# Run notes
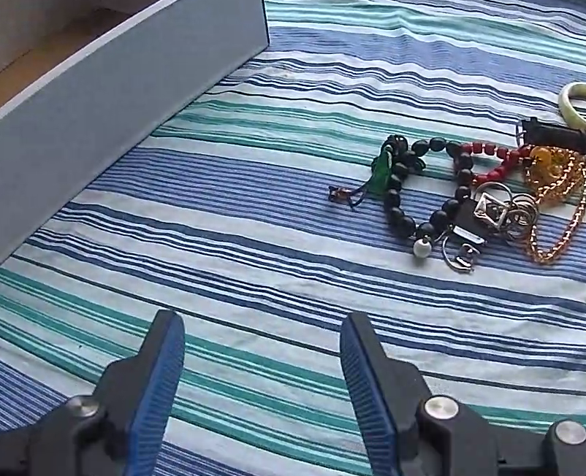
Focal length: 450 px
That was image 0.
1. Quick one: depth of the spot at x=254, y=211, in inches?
roughly 11.7 in
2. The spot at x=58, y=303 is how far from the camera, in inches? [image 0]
roughly 10.5 in
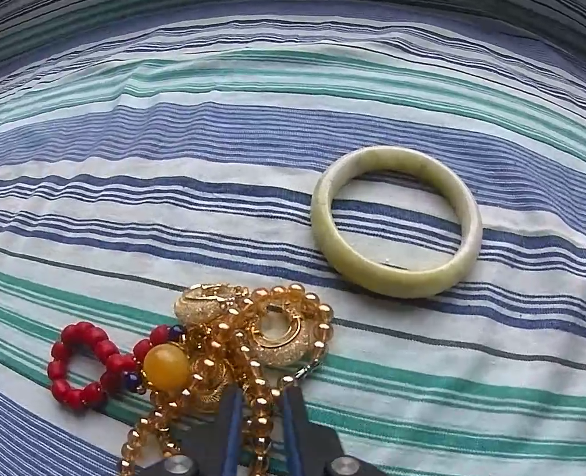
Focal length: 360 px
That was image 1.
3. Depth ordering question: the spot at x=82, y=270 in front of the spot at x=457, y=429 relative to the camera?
no
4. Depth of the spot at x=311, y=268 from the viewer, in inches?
roughly 5.7 in
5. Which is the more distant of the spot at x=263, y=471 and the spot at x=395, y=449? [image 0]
the spot at x=263, y=471
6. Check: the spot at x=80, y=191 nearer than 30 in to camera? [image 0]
yes
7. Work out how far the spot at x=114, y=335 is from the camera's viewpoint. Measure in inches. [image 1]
roughly 5.3 in
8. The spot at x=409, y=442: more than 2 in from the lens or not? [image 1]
yes
